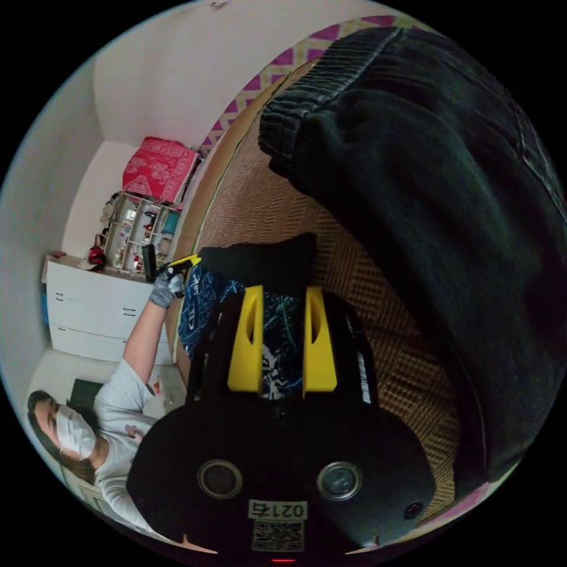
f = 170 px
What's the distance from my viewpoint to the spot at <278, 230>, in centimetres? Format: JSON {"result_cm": 24.3}
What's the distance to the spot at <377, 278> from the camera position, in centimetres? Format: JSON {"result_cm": 12.8}
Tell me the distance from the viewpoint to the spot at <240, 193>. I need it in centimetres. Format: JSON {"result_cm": 40.0}
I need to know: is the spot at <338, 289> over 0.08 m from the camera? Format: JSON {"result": true}
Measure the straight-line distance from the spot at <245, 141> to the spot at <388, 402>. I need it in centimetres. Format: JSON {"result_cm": 89.8}
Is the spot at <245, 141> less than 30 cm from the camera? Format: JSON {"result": false}
